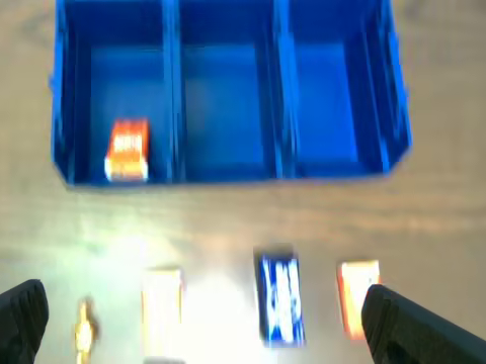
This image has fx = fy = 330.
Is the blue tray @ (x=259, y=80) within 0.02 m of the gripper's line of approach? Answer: No.
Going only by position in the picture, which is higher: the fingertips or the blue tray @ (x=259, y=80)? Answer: The blue tray @ (x=259, y=80).
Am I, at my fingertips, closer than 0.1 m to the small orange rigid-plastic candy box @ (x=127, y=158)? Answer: No.
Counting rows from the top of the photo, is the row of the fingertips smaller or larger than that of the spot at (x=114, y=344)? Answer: Smaller.
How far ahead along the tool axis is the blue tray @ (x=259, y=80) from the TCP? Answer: 28 cm forward.
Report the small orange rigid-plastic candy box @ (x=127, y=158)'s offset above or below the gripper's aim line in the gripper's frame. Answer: 3 cm down.
